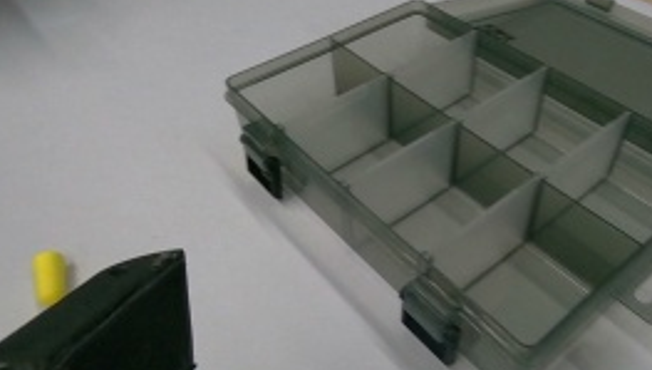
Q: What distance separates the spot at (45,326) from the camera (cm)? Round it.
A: around 7 cm
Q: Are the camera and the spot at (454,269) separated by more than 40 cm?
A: no
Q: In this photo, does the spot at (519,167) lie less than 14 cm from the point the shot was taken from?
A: no
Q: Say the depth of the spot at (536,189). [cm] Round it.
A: around 21 cm
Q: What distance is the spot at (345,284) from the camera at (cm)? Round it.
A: around 23 cm
